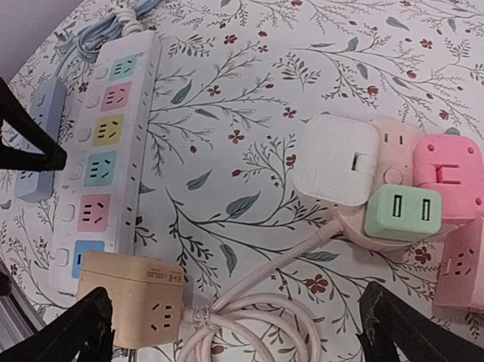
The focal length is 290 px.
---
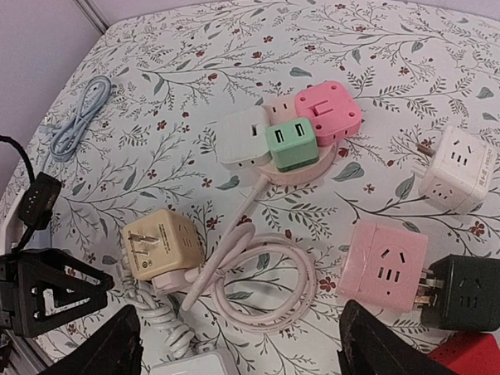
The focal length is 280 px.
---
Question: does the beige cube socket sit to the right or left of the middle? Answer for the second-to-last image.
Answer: left

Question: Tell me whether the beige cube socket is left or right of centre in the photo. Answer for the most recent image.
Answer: left

